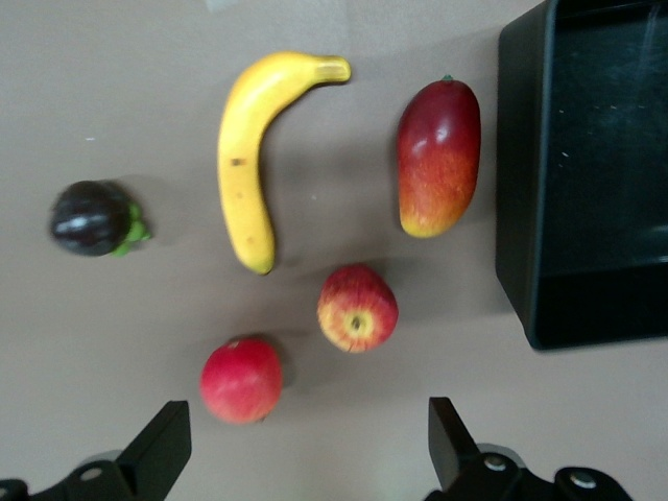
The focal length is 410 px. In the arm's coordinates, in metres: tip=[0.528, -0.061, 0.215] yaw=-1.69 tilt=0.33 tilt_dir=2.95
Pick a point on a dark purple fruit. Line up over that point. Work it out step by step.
Dark purple fruit: at (91, 218)
Where the gripper would land: (330, 224)
Error right in the image ~ -0.184 m
Error up in the image ~ 0.026 m
Image right, in the arm's axes = (cos(yaw), sin(yaw)) = (cos(-1.69), sin(-1.69)) = (-0.119, -0.993)
Image up, in the arm's axes = (-sin(yaw), cos(yaw)) = (0.993, -0.119)
Move = error right * image right + error up * image up = -0.184 * (-0.119, -0.993) + 0.026 * (0.993, -0.119) = (0.048, 0.180) m
Target = tip + move = (0.528, -0.061) + (0.048, 0.180) = (0.576, 0.119) m
Length of the move = sqrt(0.048**2 + 0.180**2) = 0.186 m
Lined up to begin with (within 0.02 m)? 0.186 >= 0.02, so no
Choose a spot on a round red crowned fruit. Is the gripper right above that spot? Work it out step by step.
Round red crowned fruit: at (242, 375)
Where the gripper would land: (330, 224)
Error right in the image ~ -0.082 m
Error up in the image ~ -0.125 m
Image right, in the arm's axes = (cos(yaw), sin(yaw)) = (cos(-1.69), sin(-1.69)) = (-0.119, -0.993)
Image up, in the arm's axes = (-sin(yaw), cos(yaw)) = (0.993, -0.119)
Move = error right * image right + error up * image up = -0.082 * (-0.119, -0.993) + (-0.125) * (0.993, -0.119) = (-0.114, 0.096) m
Target = tip + move = (0.528, -0.061) + (-0.114, 0.096) = (0.414, 0.035) m
Length of the move = sqrt((-0.114)**2 + 0.096**2) = 0.149 m
Lined up (within 0.02 m)? 0.149 >= 0.02, so no
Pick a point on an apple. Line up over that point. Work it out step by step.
Apple: at (358, 310)
Where the gripper would land: (330, 224)
Error right in the image ~ 0.023 m
Error up in the image ~ -0.053 m
Image right, in the arm's axes = (cos(yaw), sin(yaw)) = (cos(-1.69), sin(-1.69)) = (-0.119, -0.993)
Image up, in the arm's axes = (-sin(yaw), cos(yaw)) = (0.993, -0.119)
Move = error right * image right + error up * image up = 0.023 * (-0.119, -0.993) + (-0.053) * (0.993, -0.119) = (-0.055, -0.017) m
Target = tip + move = (0.528, -0.061) + (-0.055, -0.017) = (0.473, -0.078) m
Length of the move = sqrt((-0.055)**2 + (-0.017)**2) = 0.058 m
Lined up to begin with (within 0.02 m)? 0.058 >= 0.02, so no
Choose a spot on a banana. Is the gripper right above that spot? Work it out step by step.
Banana: at (275, 80)
Where the gripper would land: (330, 224)
Error right in the image ~ -0.035 m
Error up in the image ~ 0.121 m
Image right, in the arm's axes = (cos(yaw), sin(yaw)) = (cos(-1.69), sin(-1.69)) = (-0.119, -0.993)
Image up, in the arm's axes = (-sin(yaw), cos(yaw)) = (0.993, -0.119)
Move = error right * image right + error up * image up = -0.035 * (-0.119, -0.993) + 0.121 * (0.993, -0.119) = (0.124, 0.020) m
Target = tip + move = (0.528, -0.061) + (0.124, 0.020) = (0.652, -0.041) m
Length of the move = sqrt(0.124**2 + 0.020**2) = 0.126 m
Lined up (within 0.02 m)? 0.126 >= 0.02, so no
